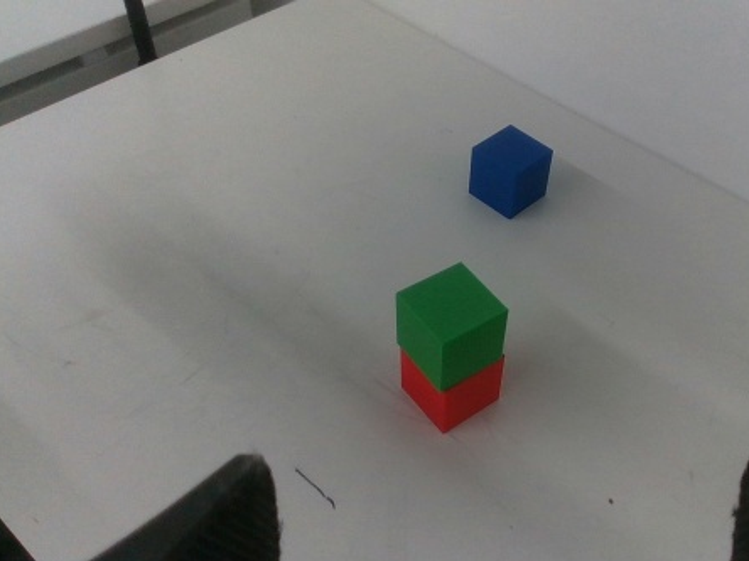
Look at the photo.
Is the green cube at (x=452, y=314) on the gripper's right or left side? Left.
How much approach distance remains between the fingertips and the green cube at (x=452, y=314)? 12.9 inches.
